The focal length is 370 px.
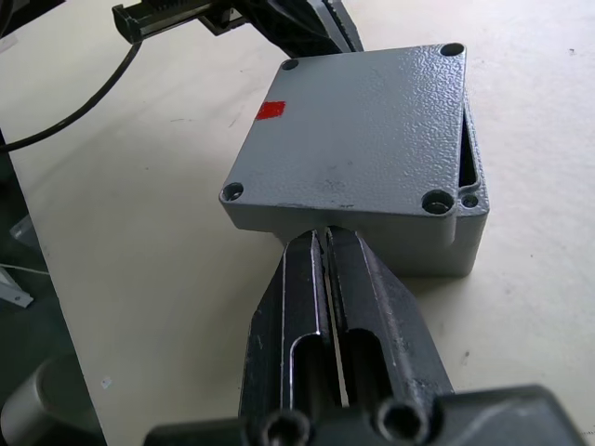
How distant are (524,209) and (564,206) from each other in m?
0.014

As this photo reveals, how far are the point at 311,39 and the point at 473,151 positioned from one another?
88 millimetres

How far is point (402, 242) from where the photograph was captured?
0.104 meters

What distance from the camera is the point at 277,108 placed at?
0.131m

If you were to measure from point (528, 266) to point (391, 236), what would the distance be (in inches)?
2.70

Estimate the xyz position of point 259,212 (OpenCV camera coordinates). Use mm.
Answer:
(-11, -3, 109)

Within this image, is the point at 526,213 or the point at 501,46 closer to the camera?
the point at 526,213

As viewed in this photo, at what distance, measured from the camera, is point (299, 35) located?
0.512 ft

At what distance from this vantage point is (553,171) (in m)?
0.153

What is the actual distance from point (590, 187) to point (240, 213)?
0.461 ft

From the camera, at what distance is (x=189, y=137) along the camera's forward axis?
241 mm

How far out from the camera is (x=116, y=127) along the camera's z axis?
267mm

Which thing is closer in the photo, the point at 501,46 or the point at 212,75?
the point at 501,46

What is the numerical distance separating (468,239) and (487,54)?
0.152 metres

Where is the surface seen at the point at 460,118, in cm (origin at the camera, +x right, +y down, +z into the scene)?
(4.8, -3.0, 10.6)

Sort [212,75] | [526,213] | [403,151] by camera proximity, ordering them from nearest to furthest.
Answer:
[403,151]
[526,213]
[212,75]

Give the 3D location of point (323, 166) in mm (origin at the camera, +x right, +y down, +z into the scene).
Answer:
(8, -16, 107)

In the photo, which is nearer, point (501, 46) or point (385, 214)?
point (385, 214)

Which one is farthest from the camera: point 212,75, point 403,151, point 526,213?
point 212,75

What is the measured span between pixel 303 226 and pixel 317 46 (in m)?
0.091

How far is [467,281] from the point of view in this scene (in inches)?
5.30

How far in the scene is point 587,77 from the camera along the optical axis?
7.02 inches

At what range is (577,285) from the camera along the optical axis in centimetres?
12.6
